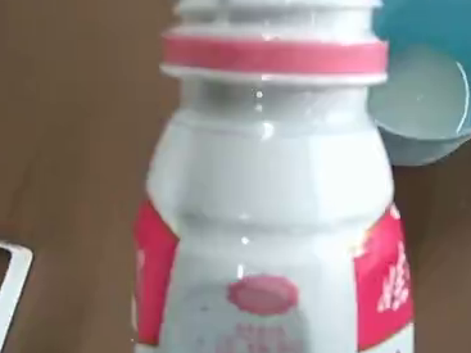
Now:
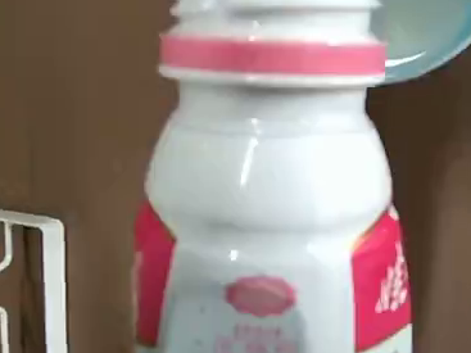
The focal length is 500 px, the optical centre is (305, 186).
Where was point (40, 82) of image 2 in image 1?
[60, 113]
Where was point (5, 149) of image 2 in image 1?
out of view
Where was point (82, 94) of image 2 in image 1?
[100, 131]
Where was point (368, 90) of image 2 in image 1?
hidden
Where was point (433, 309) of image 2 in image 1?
out of view
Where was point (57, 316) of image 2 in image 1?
out of view
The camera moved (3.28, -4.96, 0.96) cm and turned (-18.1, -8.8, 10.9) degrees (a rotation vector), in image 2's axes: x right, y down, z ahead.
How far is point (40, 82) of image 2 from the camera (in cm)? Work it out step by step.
Match in image 1: (60, 113)
Lens distortion: small
With the camera's turn undone = (60, 113) rotated by (18.1, 8.8, -10.9) degrees = (109, -7)
Disparity in y = -7 - 82 = -89 px
Pixels from centre = -7 - 186 = -193 px
Depth = (focal length * move down - pixels from centre * move ahead) / disparity = (500 * (-4.96) - (-193) * 0.96) / (-89) = (-2480 - (-185.28)) / (-89) = -2294.72 / (-89) = 25.8 cm
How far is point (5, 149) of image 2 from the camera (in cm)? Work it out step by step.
Match in image 1: out of view, so can't triangulate
Depth ~ 27.3 cm
